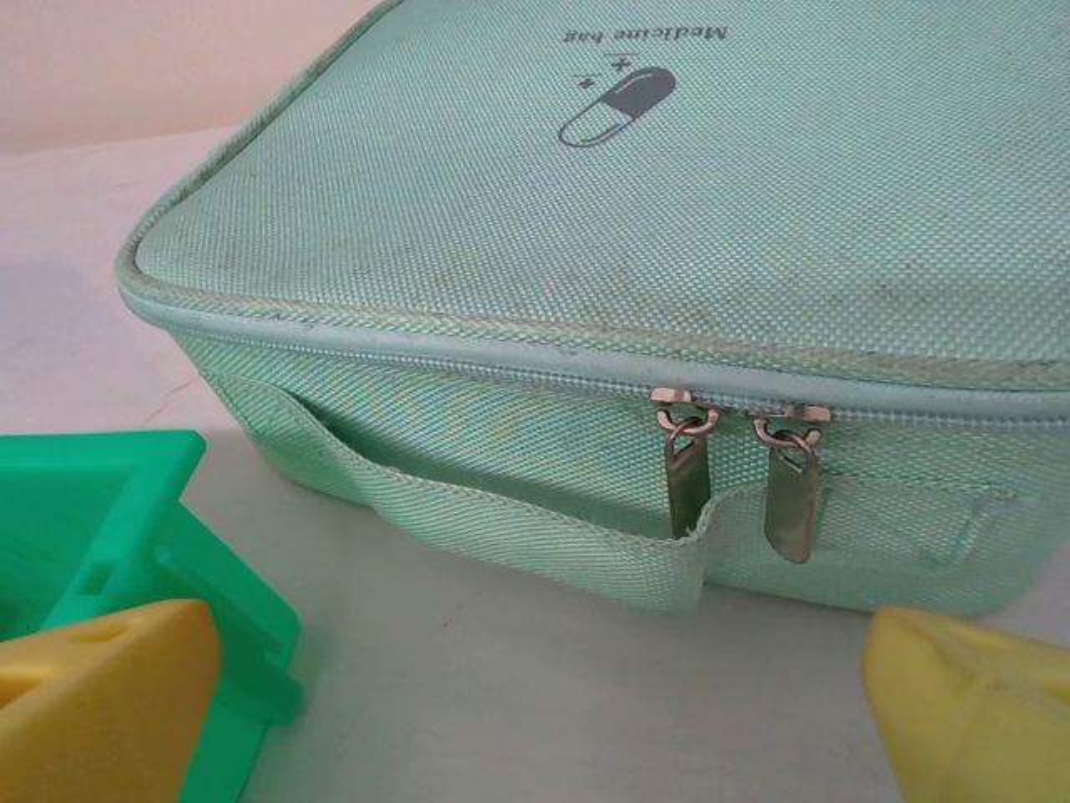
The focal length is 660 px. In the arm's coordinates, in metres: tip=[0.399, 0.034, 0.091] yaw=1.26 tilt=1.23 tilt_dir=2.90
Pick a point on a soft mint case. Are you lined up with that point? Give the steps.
Soft mint case: at (652, 300)
Where the gripper would land if lowered vertically: (600, 777)
Gap right in the picture ≈ 0.022 m
Gap up in the picture ≈ 0.061 m
Picture right, in the arm's axes = (cos(yaw), sin(yaw)) = (cos(1.26), sin(1.26)) = (0.306, 0.952)
Picture up, in the arm's axes = (-sin(yaw), cos(yaw)) = (-0.952, 0.306)
Move = gap right * picture right + gap up * picture up = 0.022 * (0.306, 0.952) + 0.061 * (-0.952, 0.306) = (-0.051, 0.040) m
Goal = tip + move = (0.399, 0.034) + (-0.051, 0.040) = (0.348, 0.074) m
Distance to move = sqrt((-0.051)^2 + 0.040^2) = 0.065 m
Lined up (within 0.02 m)? 0.065 >= 0.02, so no
